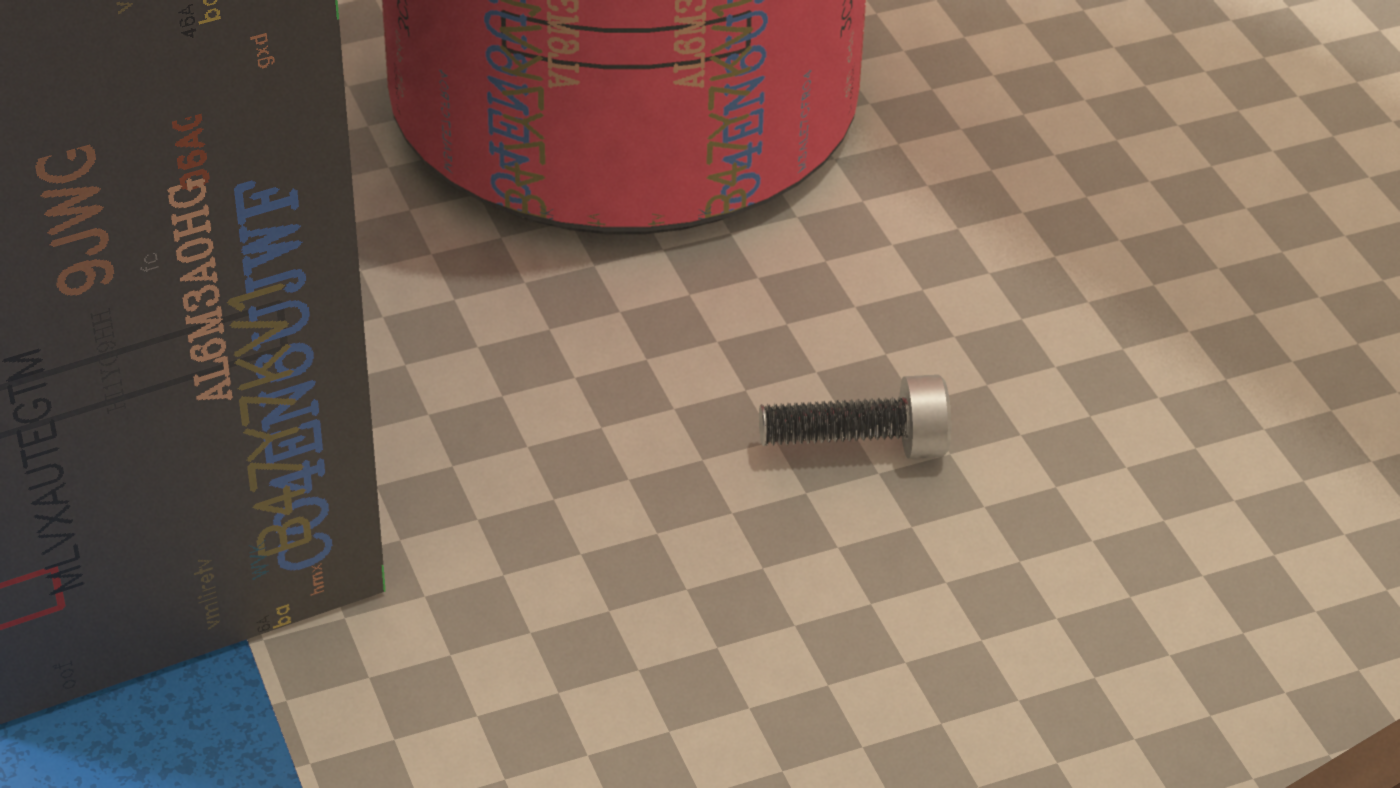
1. For this image, determine the depth of pixel (303, 96). [centimetres] No need to be exact. Return JSON.
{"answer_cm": 32}
2. What distance separates the bolt at (869, 419) from the camera (centimetres)? No need to be exact. Return JSON.
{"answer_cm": 39}
3. Estimate the distance between the camera and pixel (1033, 55). [centimetres] No need to be exact. Return JSON.
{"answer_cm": 46}
4. Which lies at the greater depth: pixel (872, 9) or pixel (561, 645)? Return JSON.
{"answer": "pixel (872, 9)"}
5. Less than 90 centimeters from the camera: is that where pixel (406, 35) is? Return JSON.
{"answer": true}
